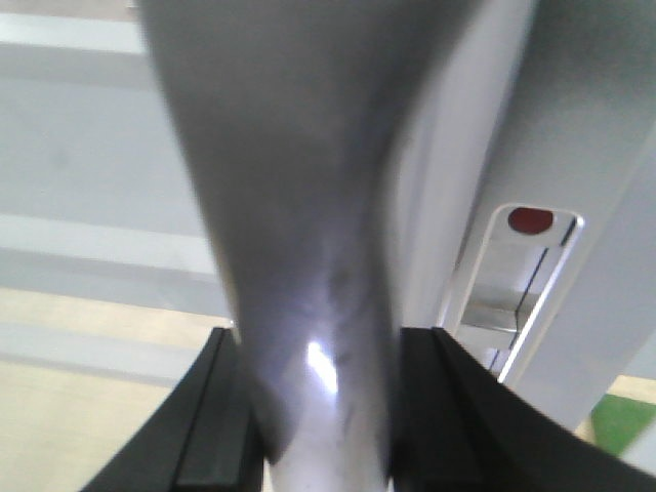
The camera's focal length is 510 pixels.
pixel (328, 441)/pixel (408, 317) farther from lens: Pixel (408, 317).
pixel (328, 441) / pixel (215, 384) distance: 2.0 centimetres.
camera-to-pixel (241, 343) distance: 6.7 centimetres.
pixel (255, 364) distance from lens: 6.7 centimetres.
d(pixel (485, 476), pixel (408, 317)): 10.3 centimetres.
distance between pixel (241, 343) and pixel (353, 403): 2.0 centimetres.
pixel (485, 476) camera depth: 6.6 centimetres.
